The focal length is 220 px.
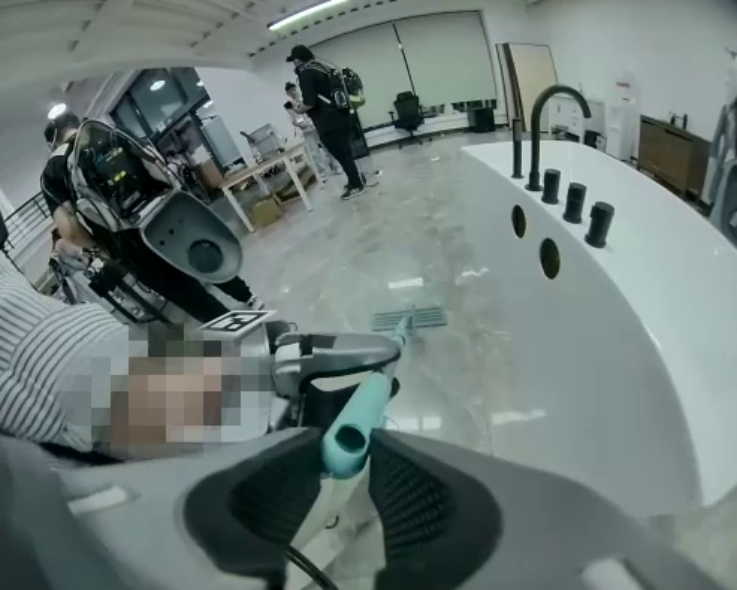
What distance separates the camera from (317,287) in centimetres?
148.6

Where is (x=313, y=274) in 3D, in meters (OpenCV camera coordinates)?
(-0.402, -0.157, 1.619)

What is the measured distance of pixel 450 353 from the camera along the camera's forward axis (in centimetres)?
90.6

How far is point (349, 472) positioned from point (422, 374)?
0.848 meters

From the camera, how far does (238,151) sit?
15.510 ft

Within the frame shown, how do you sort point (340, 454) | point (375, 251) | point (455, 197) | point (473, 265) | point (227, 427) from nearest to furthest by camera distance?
point (340, 454), point (227, 427), point (473, 265), point (375, 251), point (455, 197)

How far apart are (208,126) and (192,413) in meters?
7.226

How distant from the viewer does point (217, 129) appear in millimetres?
4347

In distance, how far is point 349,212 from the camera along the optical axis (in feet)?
7.467

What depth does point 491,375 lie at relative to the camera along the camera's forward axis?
788 millimetres

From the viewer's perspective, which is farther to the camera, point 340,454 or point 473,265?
point 473,265

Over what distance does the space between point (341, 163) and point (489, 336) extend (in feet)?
7.905

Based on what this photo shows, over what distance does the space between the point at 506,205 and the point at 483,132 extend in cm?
478.1

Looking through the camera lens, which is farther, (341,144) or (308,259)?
(341,144)

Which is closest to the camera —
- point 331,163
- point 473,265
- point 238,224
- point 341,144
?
point 473,265

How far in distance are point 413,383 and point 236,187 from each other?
5.941m

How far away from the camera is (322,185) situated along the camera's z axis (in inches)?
134.79

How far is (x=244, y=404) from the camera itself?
13.9cm

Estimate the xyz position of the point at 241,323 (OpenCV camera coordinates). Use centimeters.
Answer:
(-12.8, 2.7, 20.5)

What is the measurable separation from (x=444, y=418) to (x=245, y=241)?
2953 mm

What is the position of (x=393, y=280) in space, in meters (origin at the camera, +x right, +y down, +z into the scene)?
(0.150, -0.089, 1.332)

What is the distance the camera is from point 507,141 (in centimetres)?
316.7

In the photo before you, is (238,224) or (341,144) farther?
(238,224)
